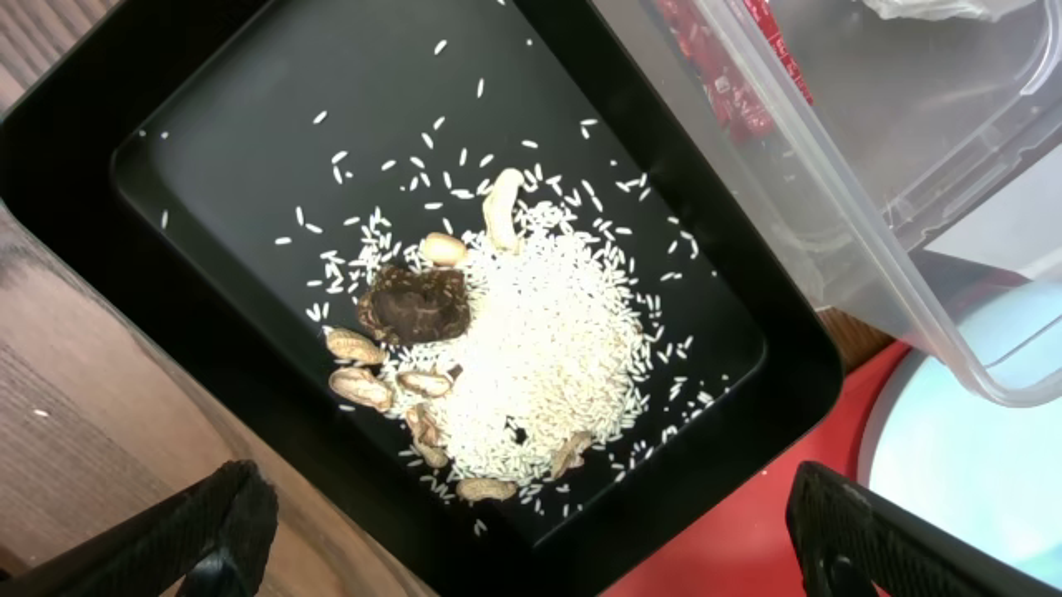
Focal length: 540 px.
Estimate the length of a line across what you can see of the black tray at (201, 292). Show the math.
Actual size ≈ 18.9 cm
Opposite edges: (263, 436), (615, 43)
Apparent size = √((615 − 263)² + (436 − 43)²) = 528 px
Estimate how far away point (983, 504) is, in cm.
27.7
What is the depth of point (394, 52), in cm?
20.5
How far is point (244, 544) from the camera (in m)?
0.087
